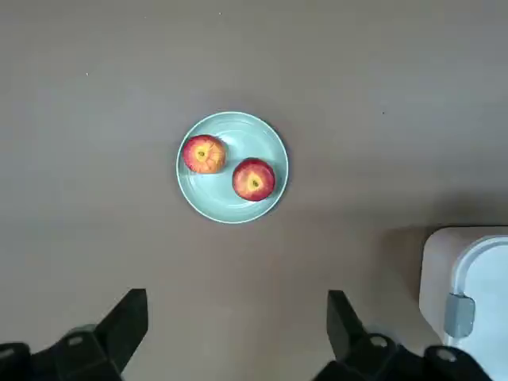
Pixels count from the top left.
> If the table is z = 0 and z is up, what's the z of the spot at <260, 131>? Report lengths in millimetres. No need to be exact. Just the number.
16
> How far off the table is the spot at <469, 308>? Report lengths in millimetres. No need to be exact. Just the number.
157
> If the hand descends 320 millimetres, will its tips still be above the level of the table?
yes
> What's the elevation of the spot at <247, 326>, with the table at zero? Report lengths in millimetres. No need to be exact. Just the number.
0
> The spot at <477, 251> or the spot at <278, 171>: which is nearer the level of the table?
spot at <278, 171>
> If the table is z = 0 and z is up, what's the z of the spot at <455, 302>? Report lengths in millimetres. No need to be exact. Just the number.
150
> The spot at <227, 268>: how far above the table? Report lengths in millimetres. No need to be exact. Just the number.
0
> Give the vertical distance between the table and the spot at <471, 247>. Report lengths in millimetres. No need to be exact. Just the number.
140
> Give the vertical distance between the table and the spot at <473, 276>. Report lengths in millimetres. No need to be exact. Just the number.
153
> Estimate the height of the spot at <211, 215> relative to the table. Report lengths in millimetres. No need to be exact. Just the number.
19
